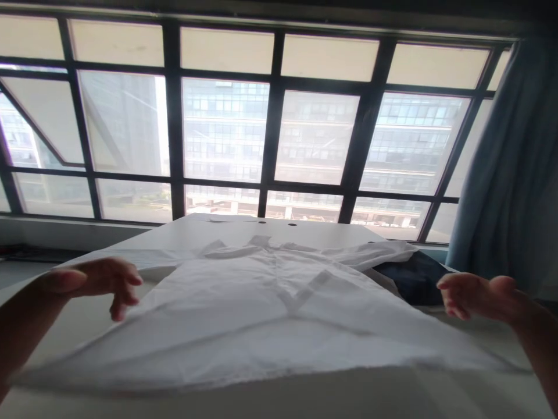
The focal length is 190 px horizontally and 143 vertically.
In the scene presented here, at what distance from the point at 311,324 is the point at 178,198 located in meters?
1.967

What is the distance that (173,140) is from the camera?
1.639 metres

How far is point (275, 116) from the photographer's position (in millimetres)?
1568

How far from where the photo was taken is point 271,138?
62.19 inches

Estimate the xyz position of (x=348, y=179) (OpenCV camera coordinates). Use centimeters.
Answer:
(63.7, -36.6, 172.0)

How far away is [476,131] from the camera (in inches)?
69.67

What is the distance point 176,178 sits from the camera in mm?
1790

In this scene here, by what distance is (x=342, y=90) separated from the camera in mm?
1588

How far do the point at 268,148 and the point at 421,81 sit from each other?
1567mm

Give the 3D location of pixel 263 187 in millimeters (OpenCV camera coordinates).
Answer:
(-139, -264, 1691)

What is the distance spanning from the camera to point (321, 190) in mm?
1726

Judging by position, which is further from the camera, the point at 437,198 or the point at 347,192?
the point at 437,198

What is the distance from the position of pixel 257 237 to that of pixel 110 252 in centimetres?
51.6

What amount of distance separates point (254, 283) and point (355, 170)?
5.605 ft

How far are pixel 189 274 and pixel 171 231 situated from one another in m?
0.606

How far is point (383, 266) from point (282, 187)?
1.246 meters

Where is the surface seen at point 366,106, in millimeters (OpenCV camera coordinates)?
(762, -1199, 1651)

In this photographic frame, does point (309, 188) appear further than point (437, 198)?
No

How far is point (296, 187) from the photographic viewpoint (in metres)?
1.687

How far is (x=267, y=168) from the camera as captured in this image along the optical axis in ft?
5.354
